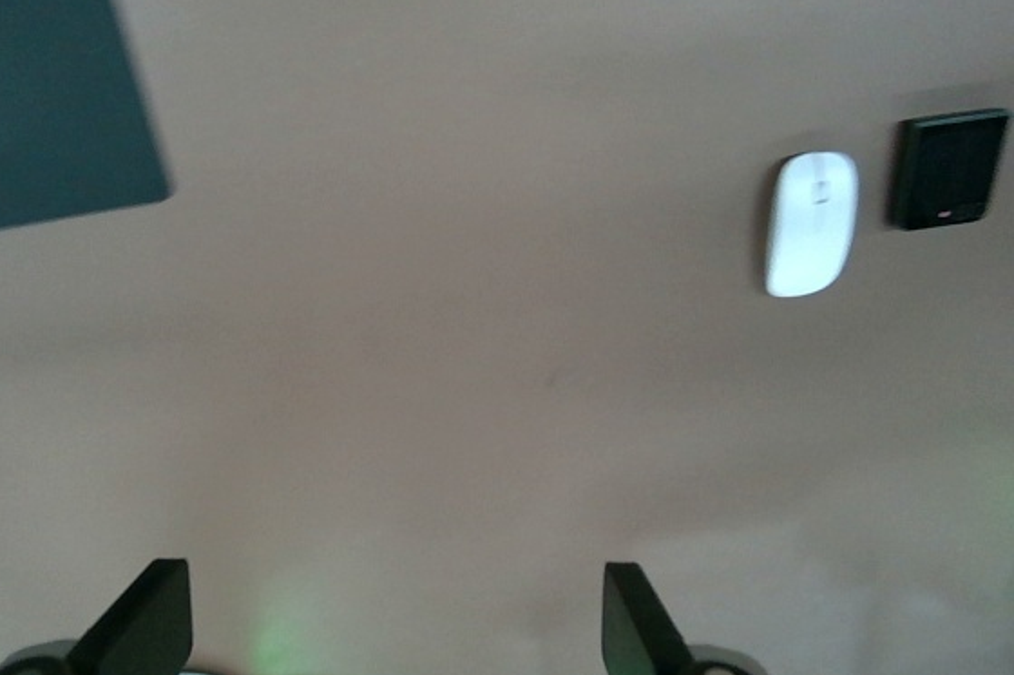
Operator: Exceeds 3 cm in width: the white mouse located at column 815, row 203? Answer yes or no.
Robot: Yes
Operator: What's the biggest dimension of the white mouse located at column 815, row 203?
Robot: 10.8 cm
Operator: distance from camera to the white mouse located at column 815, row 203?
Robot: 51.4 cm
